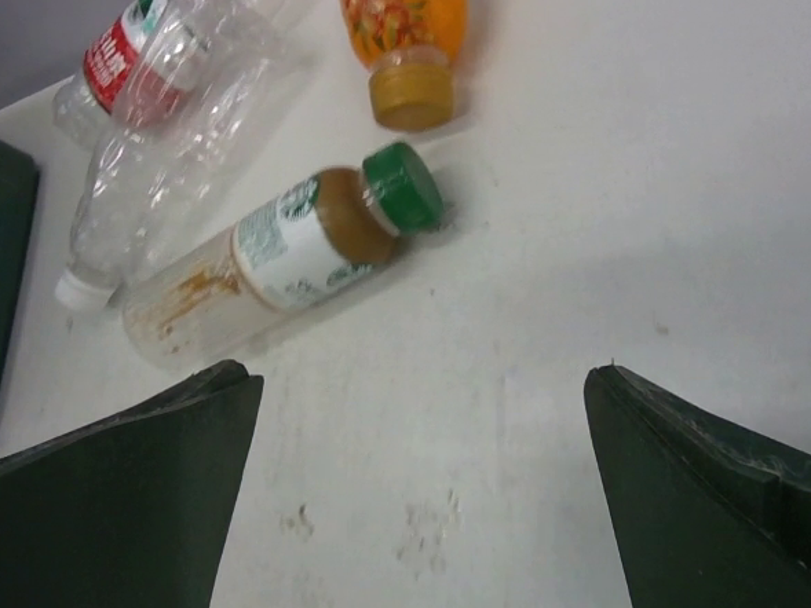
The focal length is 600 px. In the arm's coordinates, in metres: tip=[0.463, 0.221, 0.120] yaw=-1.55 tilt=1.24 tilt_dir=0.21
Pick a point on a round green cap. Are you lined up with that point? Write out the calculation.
Round green cap: pixel (401, 185)
Where the gripper would land if lowered straight down: (552, 421)
Offset right in the picture ≈ -0.046 m
Offset up in the picture ≈ 0.098 m
Picture right, in the arm's axes = (cos(yaw), sin(yaw)) = (cos(-1.55), sin(-1.55)) = (0.021, -1.000)
Picture up, in the arm's axes = (-sin(yaw), cos(yaw)) = (1.000, 0.021)
Move = offset right × picture right + offset up × picture up = -0.046 × (0.021, -1.000) + 0.098 × (1.000, 0.021) = (0.097, 0.048) m
New position = tip + move = (0.463, 0.221) + (0.097, 0.048) = (0.560, 0.269) m
Length of the move = √(0.097² + 0.048²) = 0.108 m
Lined up (within 0.02 m)? 0.108 ≥ 0.02, so no
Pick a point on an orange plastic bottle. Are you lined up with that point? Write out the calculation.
Orange plastic bottle: pixel (405, 7)
Where the gripper would land if lowered straight down: (552, 421)
Offset right in the picture ≈ -0.039 m
Offset up in the picture ≈ 0.182 m
Picture right, in the arm's axes = (cos(yaw), sin(yaw)) = (cos(-1.55), sin(-1.55)) = (0.021, -1.000)
Picture up, in the arm's axes = (-sin(yaw), cos(yaw)) = (1.000, 0.021)
Move = offset right × picture right + offset up × picture up = -0.039 × (0.021, -1.000) + 0.182 × (1.000, 0.021) = (0.181, 0.043) m
New position = tip + move = (0.463, 0.221) + (0.181, 0.043) = (0.644, 0.264) m
Length of the move = √(0.181² + 0.043²) = 0.186 m
Lined up (within 0.02 m)? 0.186 ≥ 0.02, so no
